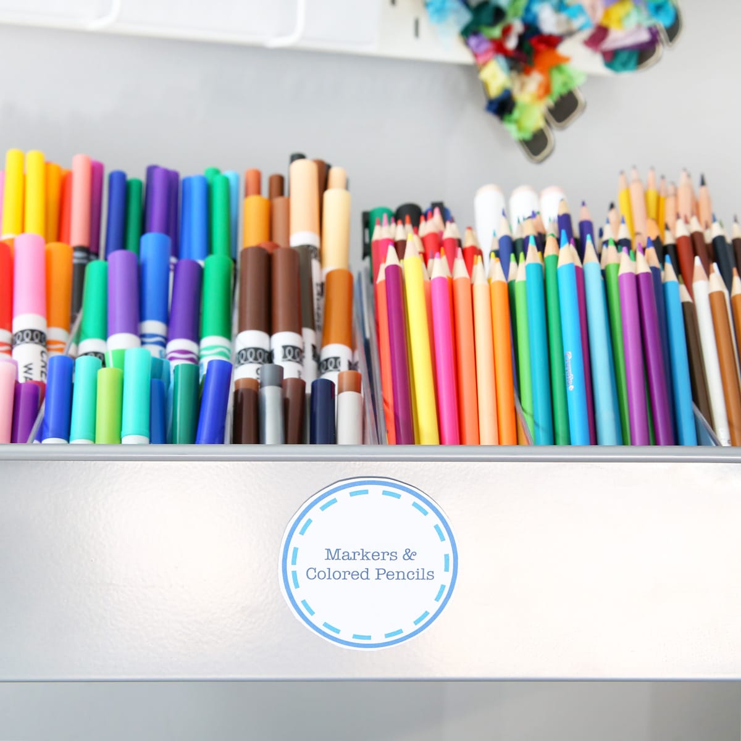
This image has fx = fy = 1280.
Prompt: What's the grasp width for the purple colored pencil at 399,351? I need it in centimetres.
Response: 0.6 cm

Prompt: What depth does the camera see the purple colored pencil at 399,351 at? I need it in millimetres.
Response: 488 mm

